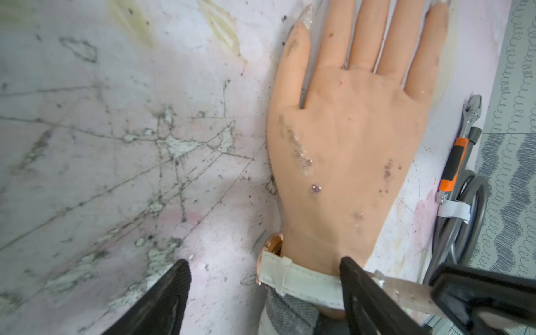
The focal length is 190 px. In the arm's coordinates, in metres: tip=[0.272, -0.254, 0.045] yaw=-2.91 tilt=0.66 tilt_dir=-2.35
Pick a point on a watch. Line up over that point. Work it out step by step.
Watch: pixel (302, 282)
Spot straight below the gripper: (238, 241)
Gap right in the picture ~ 0.019 m
Gap up in the picture ~ -0.011 m
Picture right, in the arm's axes = (cos(yaw), sin(yaw)) = (cos(-2.91), sin(-2.91)) = (-0.973, -0.230)
Picture up, in the arm's axes = (-sin(yaw), cos(yaw)) = (0.230, -0.973)
Move = gap right * picture right + gap up * picture up = 0.019 * (-0.973, -0.230) + (-0.011) * (0.230, -0.973) = (-0.021, 0.006) m
Target = tip + move = (0.272, -0.254) + (-0.021, 0.006) = (0.251, -0.248) m
Distance to move = sqrt((-0.021)**2 + 0.006**2) = 0.022 m
Already lined up (within 0.02 m)? 0.022 >= 0.02, so no
